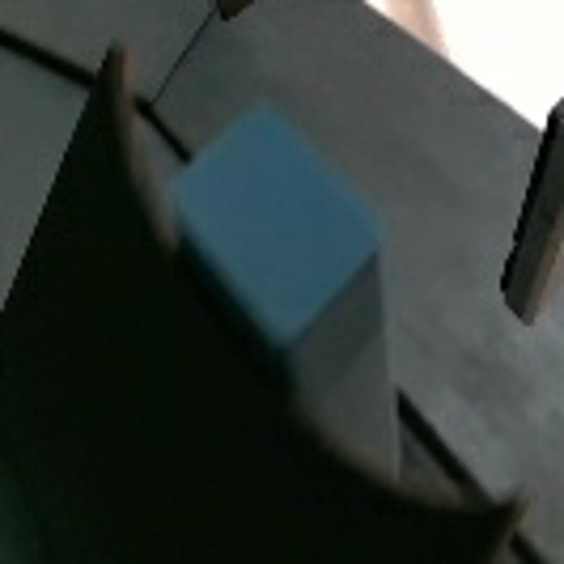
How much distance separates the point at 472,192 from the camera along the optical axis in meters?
0.423

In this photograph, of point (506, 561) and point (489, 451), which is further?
point (489, 451)

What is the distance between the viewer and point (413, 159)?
0.442 meters

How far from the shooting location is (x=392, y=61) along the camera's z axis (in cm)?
50.4

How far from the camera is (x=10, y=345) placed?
0.169 metres

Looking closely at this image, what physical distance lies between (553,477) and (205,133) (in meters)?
0.284

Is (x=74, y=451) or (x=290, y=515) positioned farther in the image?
(x=74, y=451)

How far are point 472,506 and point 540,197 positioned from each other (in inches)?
1.89

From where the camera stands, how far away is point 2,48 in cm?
40.5

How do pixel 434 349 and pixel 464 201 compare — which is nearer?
pixel 434 349

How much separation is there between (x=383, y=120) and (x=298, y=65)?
8.2cm

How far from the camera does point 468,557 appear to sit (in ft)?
0.319

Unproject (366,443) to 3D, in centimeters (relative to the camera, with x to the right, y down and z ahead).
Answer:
(2.0, 2.8, 15.6)

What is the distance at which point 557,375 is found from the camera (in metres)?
0.348

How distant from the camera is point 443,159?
1.446 feet

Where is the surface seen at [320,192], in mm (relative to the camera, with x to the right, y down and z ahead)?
(8, -13, 127)

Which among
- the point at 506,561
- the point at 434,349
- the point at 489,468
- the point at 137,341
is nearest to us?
the point at 137,341

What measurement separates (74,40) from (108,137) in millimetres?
317

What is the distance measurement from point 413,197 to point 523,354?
10.9 centimetres

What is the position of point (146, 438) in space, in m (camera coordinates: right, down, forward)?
(-0.027, 0.024, 0.138)

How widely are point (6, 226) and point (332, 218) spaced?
0.165 metres

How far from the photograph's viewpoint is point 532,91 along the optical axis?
1.865ft

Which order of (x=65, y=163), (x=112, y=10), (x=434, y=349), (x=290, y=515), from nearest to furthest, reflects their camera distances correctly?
(x=290, y=515) < (x=65, y=163) < (x=434, y=349) < (x=112, y=10)
